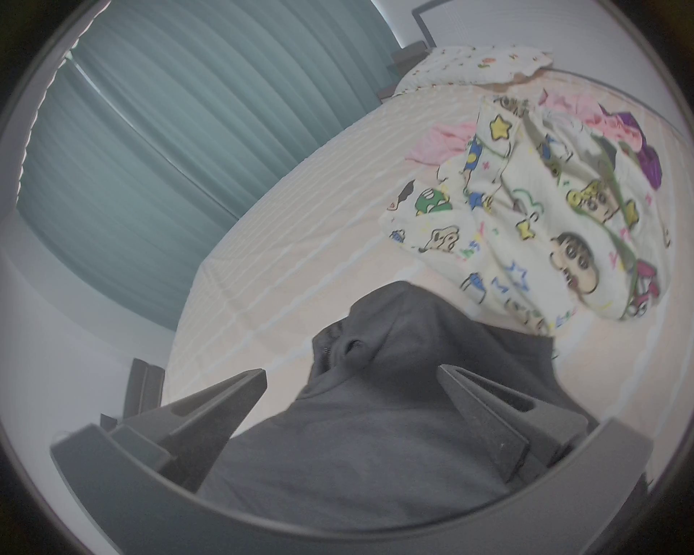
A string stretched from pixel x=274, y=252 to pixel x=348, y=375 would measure 34.2 cm.
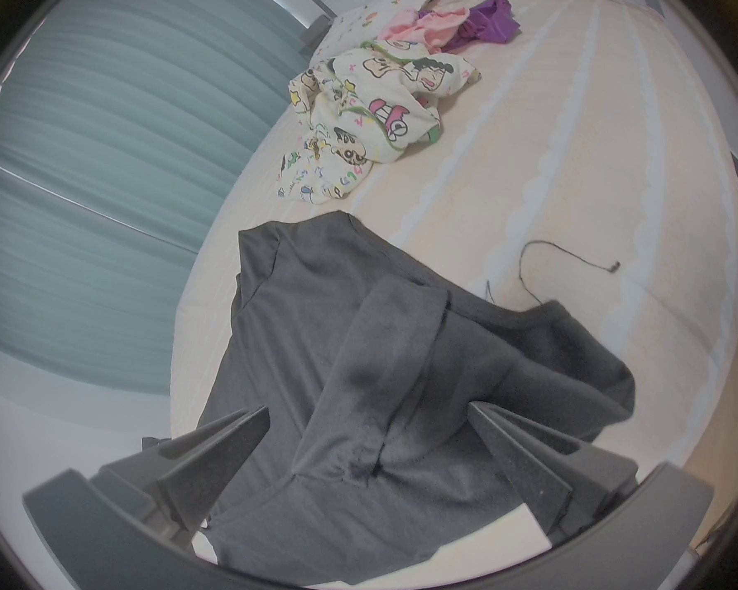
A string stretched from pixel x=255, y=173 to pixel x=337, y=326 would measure 72.9 cm.
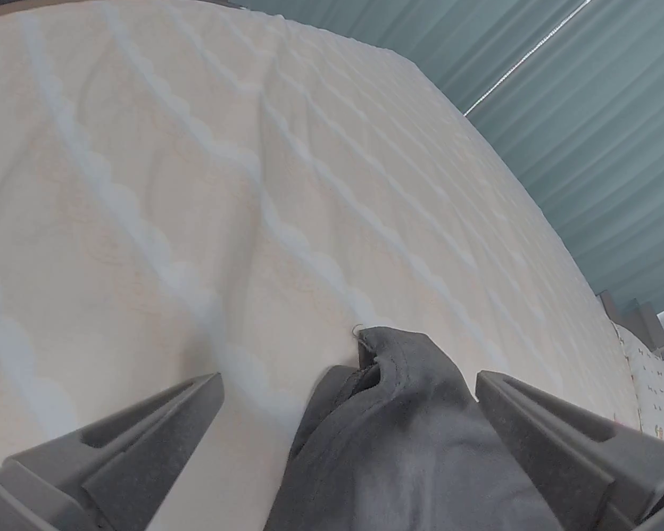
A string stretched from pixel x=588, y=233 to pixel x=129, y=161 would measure 174.7 cm.
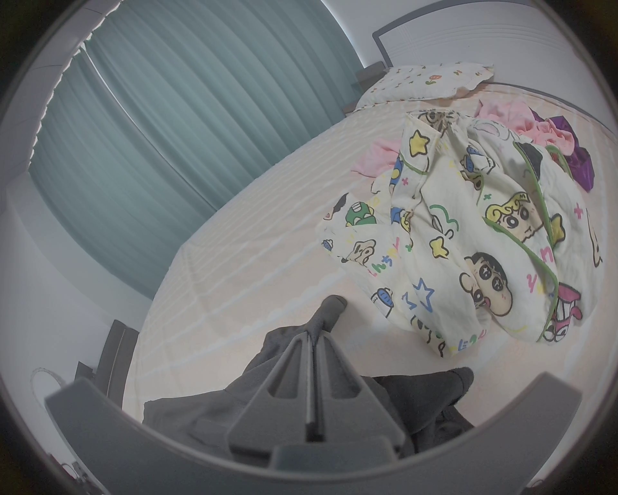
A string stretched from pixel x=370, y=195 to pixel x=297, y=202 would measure 18.9 cm.
